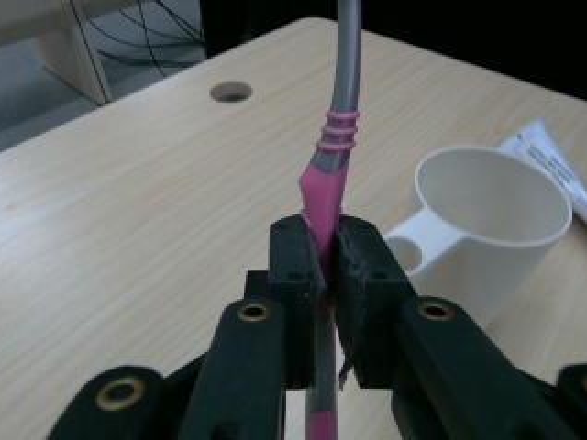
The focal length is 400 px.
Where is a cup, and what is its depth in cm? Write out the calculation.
Location: (470, 244)
Edges: (416, 200), (535, 261)
Apparent span = sqrt((535 - 416)**2 + (261 - 200)**2) = 134 px
Physical span ~ 6.1 cm
Depth = focal length * physical span / apparent span = 400 * 6.1 / 134 = 18.2 cm
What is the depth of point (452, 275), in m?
0.20
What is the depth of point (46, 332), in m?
0.25
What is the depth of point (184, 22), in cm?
196.1
